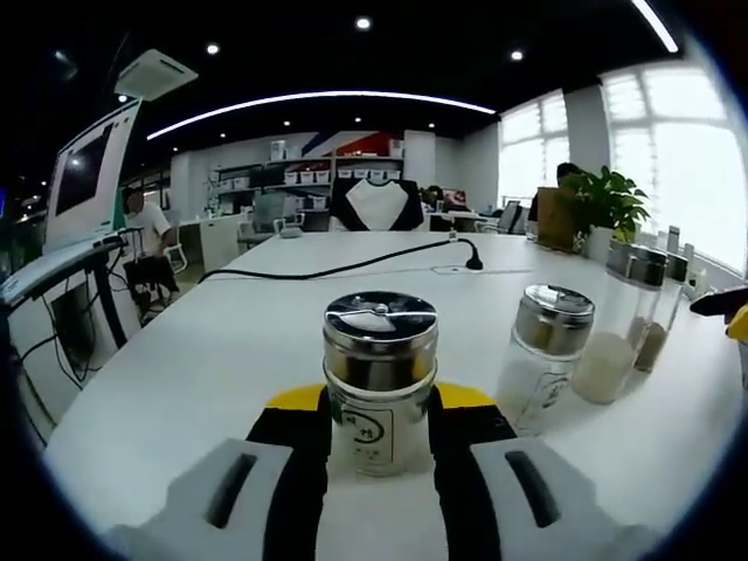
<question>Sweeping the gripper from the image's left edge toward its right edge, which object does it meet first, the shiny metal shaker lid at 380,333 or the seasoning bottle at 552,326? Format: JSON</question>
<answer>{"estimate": "the shiny metal shaker lid"}</answer>
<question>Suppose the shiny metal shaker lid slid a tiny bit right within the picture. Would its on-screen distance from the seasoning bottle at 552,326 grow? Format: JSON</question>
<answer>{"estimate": "no"}</answer>
